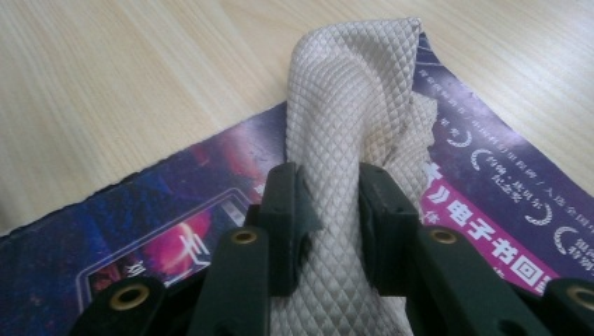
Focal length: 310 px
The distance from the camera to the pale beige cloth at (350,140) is 85 mm.
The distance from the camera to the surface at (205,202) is 110 mm.
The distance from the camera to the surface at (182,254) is 100 mm.
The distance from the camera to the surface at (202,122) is 137 mm.
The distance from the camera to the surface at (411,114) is 125 mm.
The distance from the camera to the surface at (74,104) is 134 mm.
